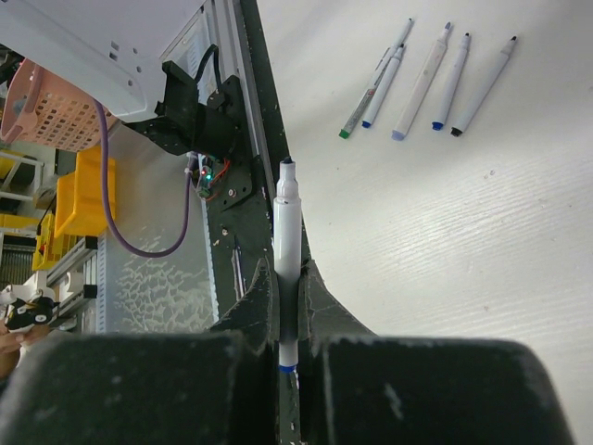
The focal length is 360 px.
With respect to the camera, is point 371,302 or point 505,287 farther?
point 371,302

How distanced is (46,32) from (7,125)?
721 millimetres

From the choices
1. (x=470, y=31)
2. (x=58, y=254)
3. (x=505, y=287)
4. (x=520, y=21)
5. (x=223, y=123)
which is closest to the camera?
(x=505, y=287)

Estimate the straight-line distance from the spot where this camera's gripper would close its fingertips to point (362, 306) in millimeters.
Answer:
208

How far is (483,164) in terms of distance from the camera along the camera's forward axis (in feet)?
0.942

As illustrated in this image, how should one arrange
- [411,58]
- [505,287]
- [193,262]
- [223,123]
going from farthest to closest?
[193,262]
[223,123]
[411,58]
[505,287]

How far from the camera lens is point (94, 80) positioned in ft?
1.078

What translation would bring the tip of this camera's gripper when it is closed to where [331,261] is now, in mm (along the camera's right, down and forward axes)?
(37, 22, 221)

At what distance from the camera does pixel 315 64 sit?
1.415 ft

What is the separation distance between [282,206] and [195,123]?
356mm

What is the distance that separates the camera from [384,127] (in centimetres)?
35.3

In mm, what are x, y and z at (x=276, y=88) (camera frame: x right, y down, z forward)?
(-26, -177, 472)

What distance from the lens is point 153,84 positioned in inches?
14.60

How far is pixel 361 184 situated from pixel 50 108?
0.701 meters

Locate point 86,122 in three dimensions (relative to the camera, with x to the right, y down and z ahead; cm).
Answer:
(-46.1, -22.1, 78.7)

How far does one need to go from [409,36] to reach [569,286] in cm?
26.0

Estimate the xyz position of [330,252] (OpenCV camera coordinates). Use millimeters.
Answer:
(35, 30, 374)

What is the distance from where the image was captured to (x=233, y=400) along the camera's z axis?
32 mm

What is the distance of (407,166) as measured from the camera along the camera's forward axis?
0.331 m

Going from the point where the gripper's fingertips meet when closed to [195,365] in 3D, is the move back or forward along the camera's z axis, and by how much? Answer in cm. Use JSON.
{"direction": "back", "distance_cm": 11.6}

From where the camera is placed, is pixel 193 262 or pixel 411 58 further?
pixel 193 262

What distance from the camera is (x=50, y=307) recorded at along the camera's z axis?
841 millimetres

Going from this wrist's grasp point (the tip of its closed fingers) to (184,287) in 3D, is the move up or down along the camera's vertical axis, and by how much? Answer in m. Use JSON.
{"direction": "down", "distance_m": 0.078}

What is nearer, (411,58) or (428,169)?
(428,169)

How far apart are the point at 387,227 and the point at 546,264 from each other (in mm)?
126

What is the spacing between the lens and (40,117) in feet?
2.435

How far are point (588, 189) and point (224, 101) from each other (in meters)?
0.440
